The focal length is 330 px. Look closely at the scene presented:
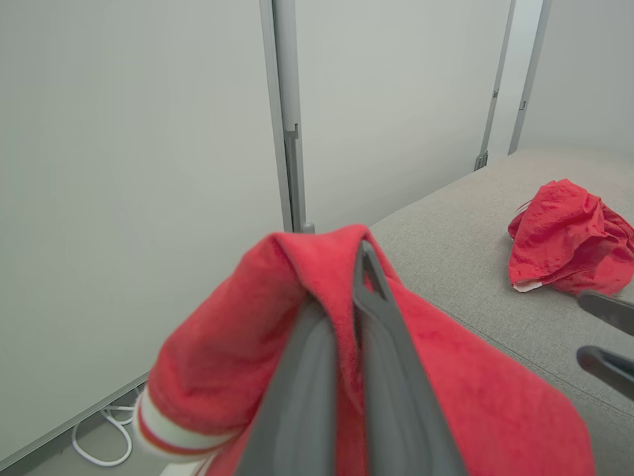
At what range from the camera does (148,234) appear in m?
0.61

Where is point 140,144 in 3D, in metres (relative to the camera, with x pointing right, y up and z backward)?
(-0.282, 0.151, -0.547)

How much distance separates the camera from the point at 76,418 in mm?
643

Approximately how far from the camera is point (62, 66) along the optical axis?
0.45m

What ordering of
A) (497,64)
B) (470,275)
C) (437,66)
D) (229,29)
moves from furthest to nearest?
(497,64) → (437,66) → (229,29) → (470,275)

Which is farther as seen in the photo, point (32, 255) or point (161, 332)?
point (161, 332)

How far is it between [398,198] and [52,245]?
3.040ft

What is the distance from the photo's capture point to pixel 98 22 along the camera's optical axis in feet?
1.49

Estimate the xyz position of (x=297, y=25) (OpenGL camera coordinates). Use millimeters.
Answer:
(-39, 425, -638)

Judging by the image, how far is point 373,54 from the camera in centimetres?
79.2

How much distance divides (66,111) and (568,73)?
4.856ft

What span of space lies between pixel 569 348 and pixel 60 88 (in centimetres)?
73.2

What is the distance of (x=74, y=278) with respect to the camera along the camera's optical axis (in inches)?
21.94

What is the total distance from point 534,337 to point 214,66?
0.65 metres

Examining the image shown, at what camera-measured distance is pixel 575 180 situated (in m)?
0.72

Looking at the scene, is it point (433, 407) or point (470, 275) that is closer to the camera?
point (433, 407)

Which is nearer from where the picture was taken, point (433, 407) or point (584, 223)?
point (433, 407)

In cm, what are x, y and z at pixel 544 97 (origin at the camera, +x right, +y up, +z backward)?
(90.7, 56.3, -116.5)

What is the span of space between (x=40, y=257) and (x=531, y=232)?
0.71 m

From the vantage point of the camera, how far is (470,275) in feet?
1.52

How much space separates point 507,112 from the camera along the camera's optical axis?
1.30 m

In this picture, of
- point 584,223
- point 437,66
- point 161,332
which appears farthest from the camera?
point 437,66

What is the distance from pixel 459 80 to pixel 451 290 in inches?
37.71
